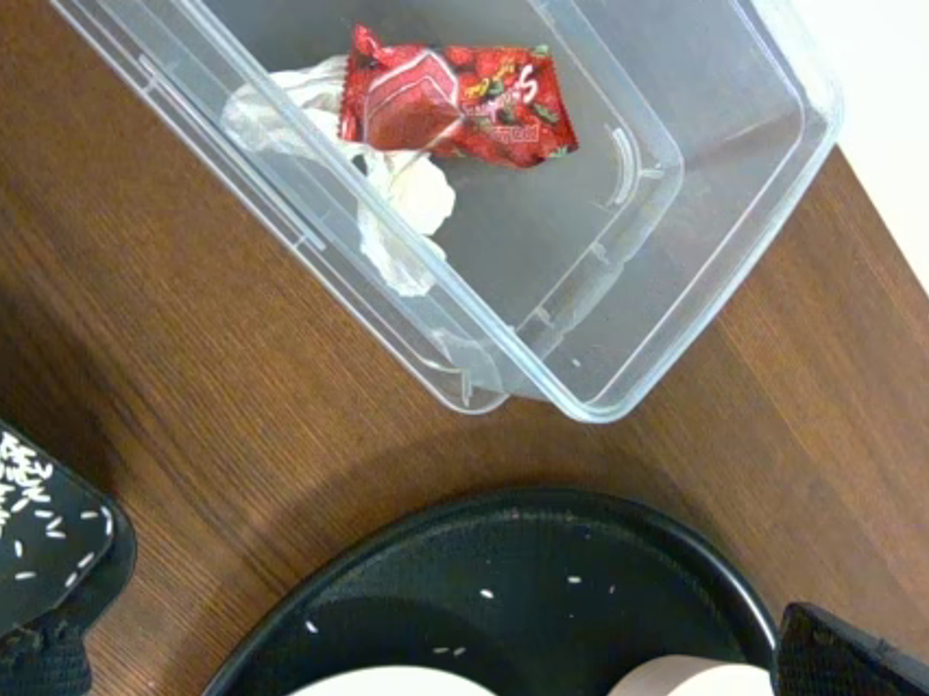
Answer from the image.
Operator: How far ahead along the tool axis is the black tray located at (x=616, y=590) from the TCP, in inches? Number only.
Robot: 8.6
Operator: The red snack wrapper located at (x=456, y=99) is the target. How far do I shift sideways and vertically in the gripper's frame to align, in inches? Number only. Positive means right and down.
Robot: +0.3, -2.1
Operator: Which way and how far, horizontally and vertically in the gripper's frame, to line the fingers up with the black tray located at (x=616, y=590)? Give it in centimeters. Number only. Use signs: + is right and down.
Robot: +9.4, +18.4
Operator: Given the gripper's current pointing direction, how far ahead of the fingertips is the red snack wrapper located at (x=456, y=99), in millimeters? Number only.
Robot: 261
